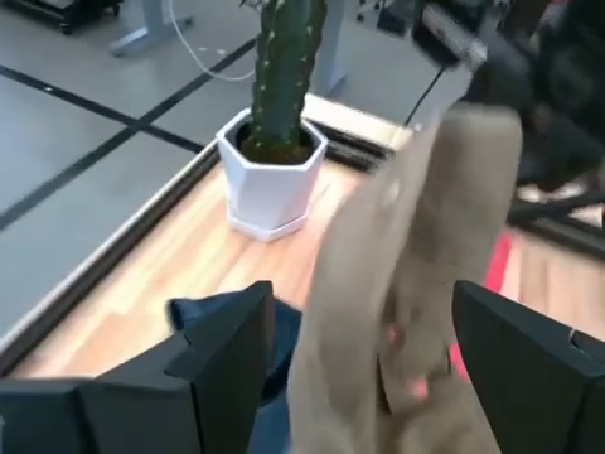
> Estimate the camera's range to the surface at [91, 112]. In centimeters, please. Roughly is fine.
220 centimeters.
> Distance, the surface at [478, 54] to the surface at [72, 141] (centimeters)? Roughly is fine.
221 centimeters.
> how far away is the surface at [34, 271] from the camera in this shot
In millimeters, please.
1527 millimeters.
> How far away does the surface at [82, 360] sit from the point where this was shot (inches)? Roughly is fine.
18 inches.
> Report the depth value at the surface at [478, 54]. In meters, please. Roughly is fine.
0.20 meters.
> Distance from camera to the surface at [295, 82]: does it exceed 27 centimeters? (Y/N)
Y.
